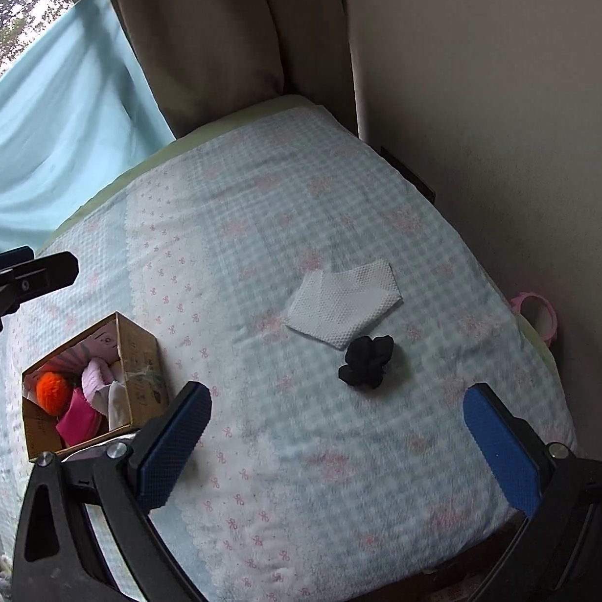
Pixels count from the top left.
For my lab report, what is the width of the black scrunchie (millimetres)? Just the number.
49
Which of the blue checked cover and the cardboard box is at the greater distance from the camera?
blue checked cover
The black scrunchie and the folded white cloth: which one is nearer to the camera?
black scrunchie
